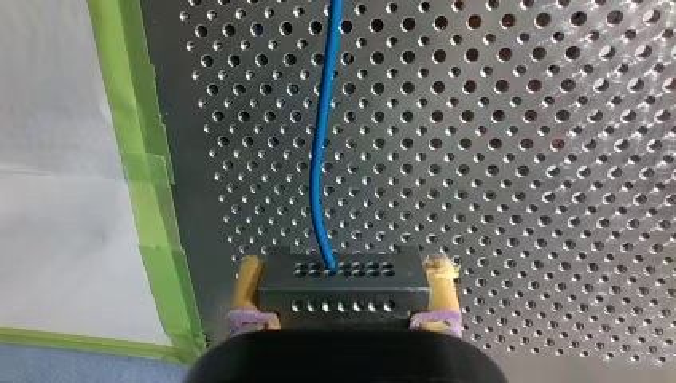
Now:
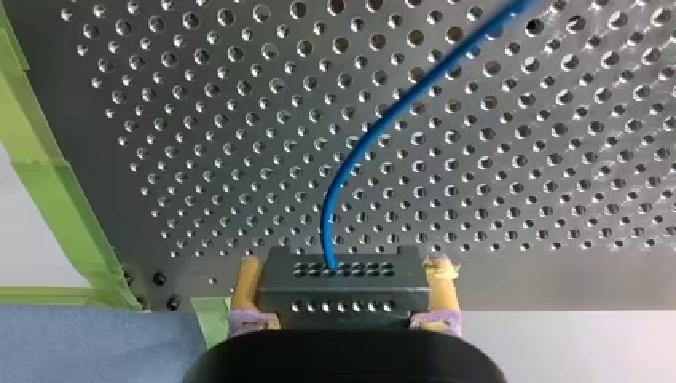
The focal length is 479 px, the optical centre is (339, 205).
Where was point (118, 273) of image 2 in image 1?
[200, 337]
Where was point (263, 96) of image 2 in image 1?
[342, 219]
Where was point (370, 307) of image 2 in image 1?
moved
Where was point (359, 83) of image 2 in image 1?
[415, 218]
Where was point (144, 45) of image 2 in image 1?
[262, 176]
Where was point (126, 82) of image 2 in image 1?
[243, 198]
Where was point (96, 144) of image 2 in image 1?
[208, 238]
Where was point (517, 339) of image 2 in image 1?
out of view
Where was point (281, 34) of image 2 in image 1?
[363, 180]
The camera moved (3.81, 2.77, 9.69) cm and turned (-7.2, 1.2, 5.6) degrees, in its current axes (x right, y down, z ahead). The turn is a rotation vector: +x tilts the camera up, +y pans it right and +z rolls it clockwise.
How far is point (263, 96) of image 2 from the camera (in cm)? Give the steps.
Match in image 1: (342, 219)
Lens distortion: small
With the camera's turn undone = (342, 219) rotated by (7.2, -1.2, -5.6) degrees = (330, 159)
Disparity in x = 330 - 263 = 67 px
Pixels from centre = 330 - 339 = -9 px
Depth = (focal length * move right - pixels from centre * move ahead) / disparity = (479 * 3.81 - (-9) * 9.69) / 67 = (1824.99 - (-87.21)) / 67 = 1912.2 / 67 = 28.5 cm
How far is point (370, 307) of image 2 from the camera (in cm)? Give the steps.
Match in image 1: it moved, so can't triangulate
Estimated depth ≈ 10.4 cm
